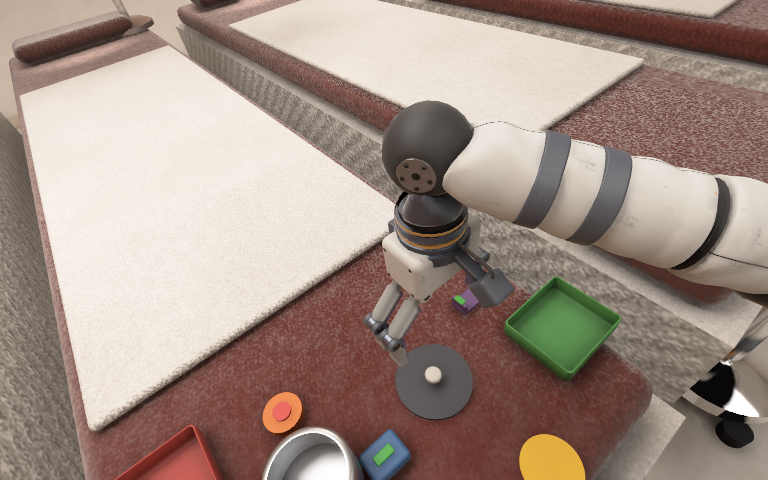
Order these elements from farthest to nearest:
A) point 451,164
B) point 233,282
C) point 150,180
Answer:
point 150,180 → point 233,282 → point 451,164

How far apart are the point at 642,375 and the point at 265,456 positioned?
0.573 metres

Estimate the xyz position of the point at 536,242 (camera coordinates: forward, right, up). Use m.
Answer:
(0.948, 0.379, -0.006)

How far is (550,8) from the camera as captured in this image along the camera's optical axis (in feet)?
5.849

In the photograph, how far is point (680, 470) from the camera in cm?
106.2

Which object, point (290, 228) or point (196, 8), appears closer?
point (290, 228)

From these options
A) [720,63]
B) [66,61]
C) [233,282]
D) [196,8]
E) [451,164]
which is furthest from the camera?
[196,8]

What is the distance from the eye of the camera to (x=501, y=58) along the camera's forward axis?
4.391 feet

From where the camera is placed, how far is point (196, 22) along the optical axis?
2.345m

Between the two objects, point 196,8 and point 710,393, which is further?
point 196,8

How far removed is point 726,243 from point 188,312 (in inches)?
30.49

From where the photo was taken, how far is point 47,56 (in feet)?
6.673

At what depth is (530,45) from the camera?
4.544 ft

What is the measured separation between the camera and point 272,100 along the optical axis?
1913 mm

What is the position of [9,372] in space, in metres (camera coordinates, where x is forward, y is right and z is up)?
(0.952, -0.935, -0.331)

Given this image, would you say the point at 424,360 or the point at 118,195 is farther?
the point at 118,195

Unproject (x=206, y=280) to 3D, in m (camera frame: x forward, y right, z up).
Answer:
(0.778, -0.362, -0.083)

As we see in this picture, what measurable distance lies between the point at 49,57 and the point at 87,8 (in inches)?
65.08

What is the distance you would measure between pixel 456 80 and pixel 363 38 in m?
0.610

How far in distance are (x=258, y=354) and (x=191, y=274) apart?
10.02 inches

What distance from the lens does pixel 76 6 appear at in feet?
10.340

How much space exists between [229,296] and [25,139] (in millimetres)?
1325

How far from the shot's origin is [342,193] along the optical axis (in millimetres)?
921
